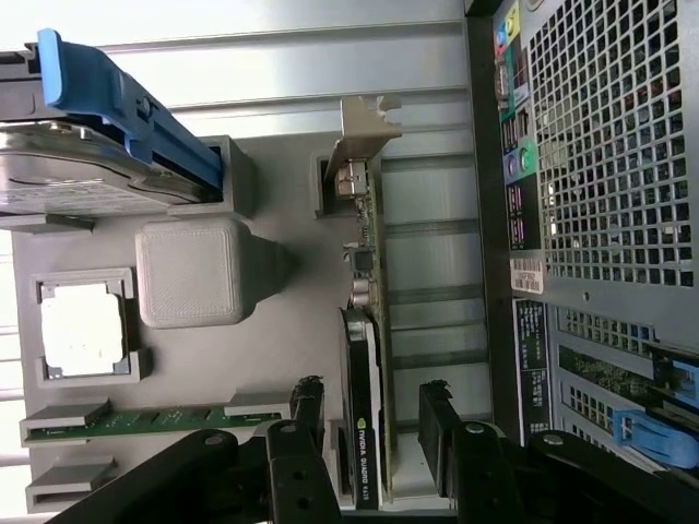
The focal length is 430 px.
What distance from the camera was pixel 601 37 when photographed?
0.149 meters

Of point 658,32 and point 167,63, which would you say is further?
point 167,63

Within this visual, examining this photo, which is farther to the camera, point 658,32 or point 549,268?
point 549,268

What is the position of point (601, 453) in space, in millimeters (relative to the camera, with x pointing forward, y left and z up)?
(94, -56, -41)

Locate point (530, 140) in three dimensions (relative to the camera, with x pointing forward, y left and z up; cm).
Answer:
(20.7, -8.8, 6.2)

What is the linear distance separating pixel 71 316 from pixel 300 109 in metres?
0.175

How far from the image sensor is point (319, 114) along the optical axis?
10.10 inches

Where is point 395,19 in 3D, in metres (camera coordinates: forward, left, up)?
(0.254, -0.028, 0.148)

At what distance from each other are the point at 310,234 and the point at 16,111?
163mm

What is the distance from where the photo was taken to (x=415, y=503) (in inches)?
10.35

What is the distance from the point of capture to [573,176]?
17.5cm

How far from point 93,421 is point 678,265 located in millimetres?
276

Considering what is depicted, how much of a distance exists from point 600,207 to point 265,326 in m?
0.180

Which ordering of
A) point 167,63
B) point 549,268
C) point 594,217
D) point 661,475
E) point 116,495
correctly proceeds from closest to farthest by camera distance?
1. point 116,495
2. point 661,475
3. point 594,217
4. point 549,268
5. point 167,63

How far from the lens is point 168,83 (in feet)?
0.835

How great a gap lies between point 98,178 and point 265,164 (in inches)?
4.62

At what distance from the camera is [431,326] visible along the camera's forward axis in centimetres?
26.0

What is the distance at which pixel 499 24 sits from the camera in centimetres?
22.9

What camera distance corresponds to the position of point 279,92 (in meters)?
0.256

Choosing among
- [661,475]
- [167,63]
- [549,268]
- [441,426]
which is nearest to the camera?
[441,426]

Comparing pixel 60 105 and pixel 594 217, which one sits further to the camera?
pixel 594 217

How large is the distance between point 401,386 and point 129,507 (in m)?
0.203

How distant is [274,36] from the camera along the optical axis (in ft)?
0.834
